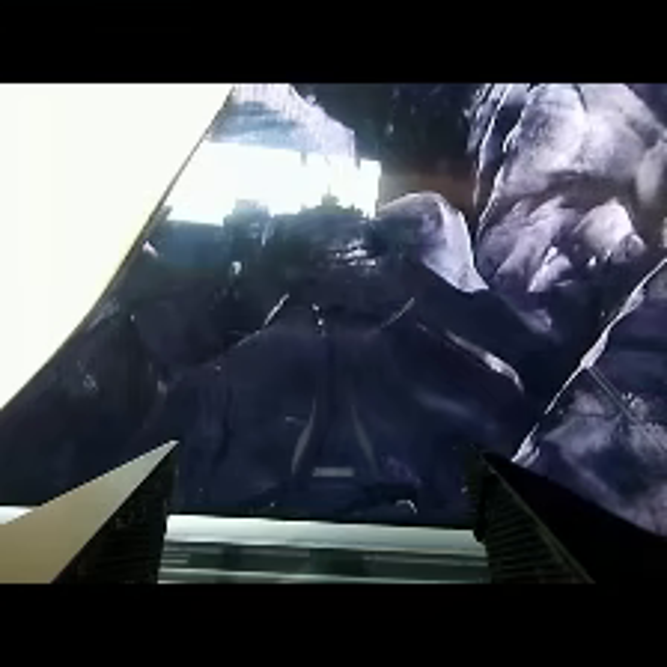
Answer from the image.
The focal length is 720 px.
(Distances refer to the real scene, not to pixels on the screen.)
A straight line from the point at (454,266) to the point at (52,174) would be 158 mm long.
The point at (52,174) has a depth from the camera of 272 mm.
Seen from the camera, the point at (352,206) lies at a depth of 274 mm.
